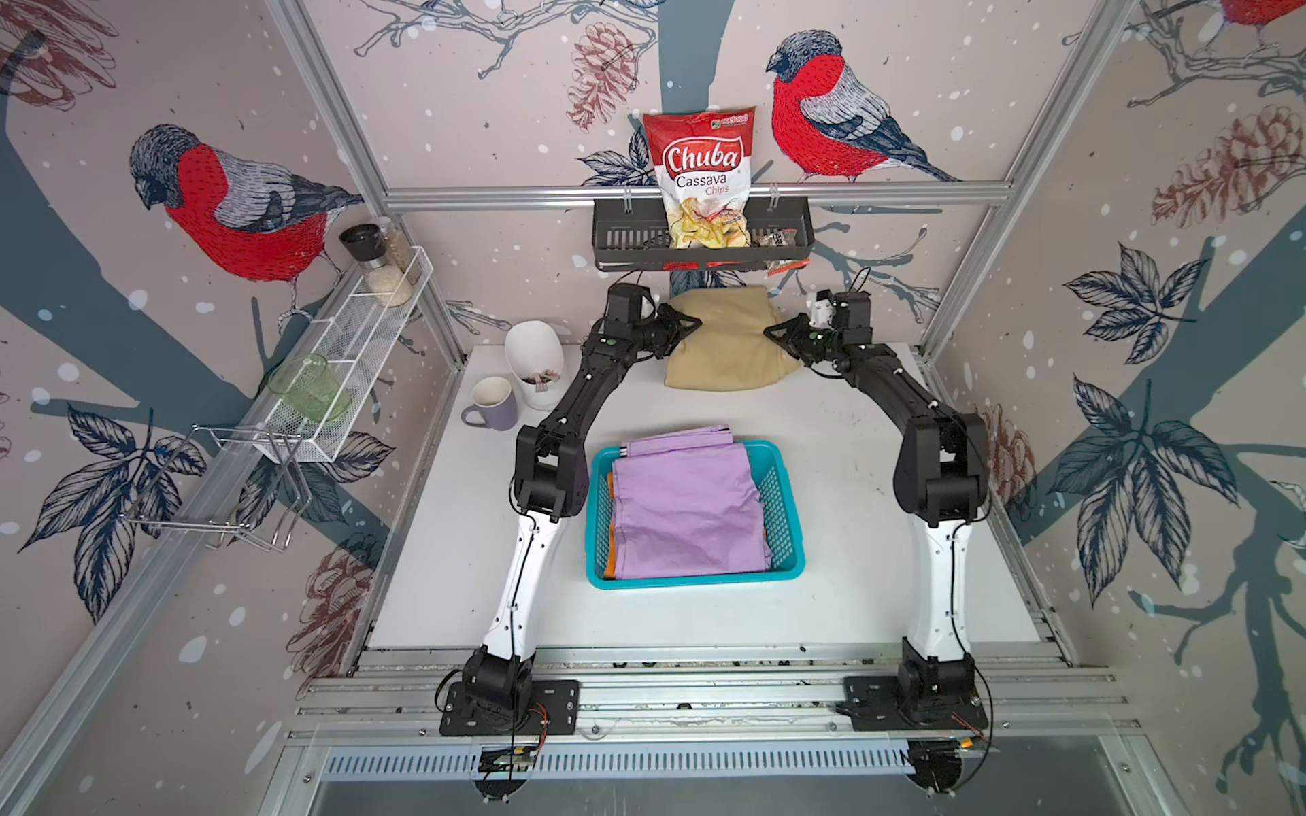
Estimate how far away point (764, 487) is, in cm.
94.3
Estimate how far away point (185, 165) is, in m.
0.595
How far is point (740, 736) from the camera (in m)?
0.728
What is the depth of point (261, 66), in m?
0.722
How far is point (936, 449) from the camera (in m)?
0.613
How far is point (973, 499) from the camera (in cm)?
62.0
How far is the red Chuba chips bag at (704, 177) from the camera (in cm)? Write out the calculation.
Edges: (658, 177), (749, 177)
Real size: about 15.5 cm
Apparent size = 749 - 658 = 91 px
Focal length: about 490 px
Distance = focal length * real size / apparent size = 490 * 15.5 / 91 = 83.5 cm
